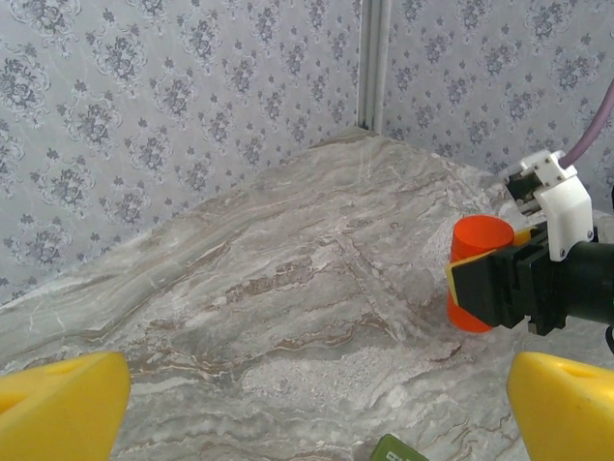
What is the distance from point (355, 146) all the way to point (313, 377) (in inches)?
19.57

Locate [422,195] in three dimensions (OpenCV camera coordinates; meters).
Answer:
(0.186, -0.057, 0.611)

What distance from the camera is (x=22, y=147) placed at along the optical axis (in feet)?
1.425

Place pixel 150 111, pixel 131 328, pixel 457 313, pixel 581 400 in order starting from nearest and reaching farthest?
1. pixel 581 400
2. pixel 457 313
3. pixel 131 328
4. pixel 150 111

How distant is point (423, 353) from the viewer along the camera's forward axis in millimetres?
389

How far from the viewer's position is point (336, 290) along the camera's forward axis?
463 mm

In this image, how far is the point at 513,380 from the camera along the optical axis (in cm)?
9.0

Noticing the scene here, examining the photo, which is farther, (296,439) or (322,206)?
(322,206)

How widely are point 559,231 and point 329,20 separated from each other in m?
0.585

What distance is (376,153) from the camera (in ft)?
2.386

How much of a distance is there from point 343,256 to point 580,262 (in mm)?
287

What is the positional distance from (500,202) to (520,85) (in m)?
0.208

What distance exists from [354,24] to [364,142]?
228mm

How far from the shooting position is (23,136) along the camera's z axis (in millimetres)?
431

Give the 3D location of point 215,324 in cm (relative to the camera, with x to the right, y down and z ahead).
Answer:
(-10.4, 10.7, 43.0)

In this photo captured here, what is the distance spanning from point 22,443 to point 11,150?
1.580ft

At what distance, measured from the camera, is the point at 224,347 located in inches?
15.99

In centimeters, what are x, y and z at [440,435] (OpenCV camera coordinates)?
(11.6, 17.8, 32.6)

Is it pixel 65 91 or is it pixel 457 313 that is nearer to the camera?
pixel 457 313

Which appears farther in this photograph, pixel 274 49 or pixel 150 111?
pixel 274 49

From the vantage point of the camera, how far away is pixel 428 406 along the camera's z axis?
347 millimetres

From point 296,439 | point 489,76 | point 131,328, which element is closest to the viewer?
point 296,439

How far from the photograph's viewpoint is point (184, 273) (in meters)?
0.496
